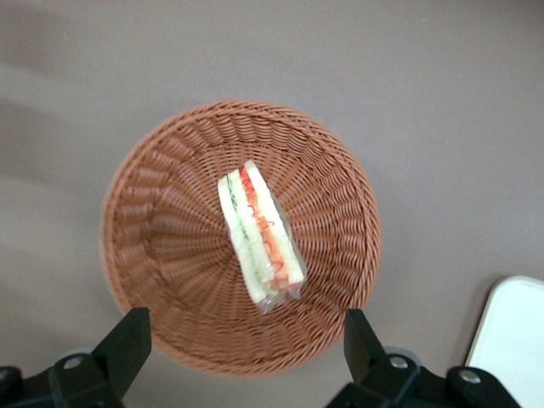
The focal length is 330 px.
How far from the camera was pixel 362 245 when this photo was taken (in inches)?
13.72

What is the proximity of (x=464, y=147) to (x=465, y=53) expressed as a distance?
109mm

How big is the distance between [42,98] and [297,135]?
0.30 m

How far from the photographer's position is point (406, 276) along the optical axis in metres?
0.41

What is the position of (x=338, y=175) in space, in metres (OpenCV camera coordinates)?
(0.068, -0.035, 0.349)

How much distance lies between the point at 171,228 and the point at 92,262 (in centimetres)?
10.9

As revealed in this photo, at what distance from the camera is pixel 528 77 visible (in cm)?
38.6

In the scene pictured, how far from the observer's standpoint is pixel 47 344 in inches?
15.87

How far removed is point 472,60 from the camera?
38.3cm

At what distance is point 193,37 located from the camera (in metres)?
0.38

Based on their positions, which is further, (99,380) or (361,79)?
(361,79)

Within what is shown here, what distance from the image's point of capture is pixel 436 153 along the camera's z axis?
1.287 feet

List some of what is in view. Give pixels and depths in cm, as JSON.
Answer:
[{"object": "basket", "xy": [170, 246], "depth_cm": 38.5}, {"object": "sandwich", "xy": [259, 239], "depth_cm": 29.2}]

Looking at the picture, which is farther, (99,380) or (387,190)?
(387,190)

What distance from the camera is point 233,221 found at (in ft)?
1.04

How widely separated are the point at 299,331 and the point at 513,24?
43.0cm

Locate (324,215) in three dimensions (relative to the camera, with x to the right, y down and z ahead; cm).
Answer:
(5.7, 0.8, 38.0)

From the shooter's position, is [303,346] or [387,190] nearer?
[303,346]
